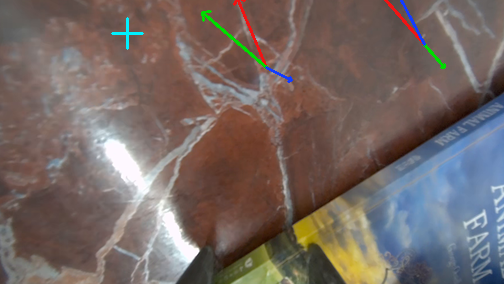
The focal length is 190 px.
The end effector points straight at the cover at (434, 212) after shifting 8.9 cm to the right and 1.4 cm up.
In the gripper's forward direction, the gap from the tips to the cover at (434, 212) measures 1.1 cm.
